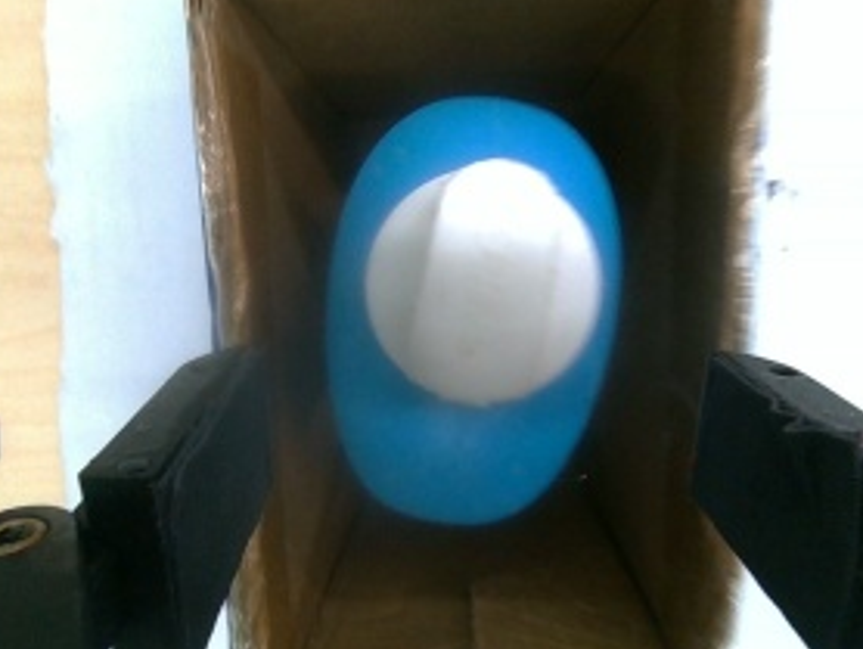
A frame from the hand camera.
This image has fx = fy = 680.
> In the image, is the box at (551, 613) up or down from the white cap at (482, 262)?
down
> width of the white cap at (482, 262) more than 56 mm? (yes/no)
no
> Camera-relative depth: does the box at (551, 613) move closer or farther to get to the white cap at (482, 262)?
closer
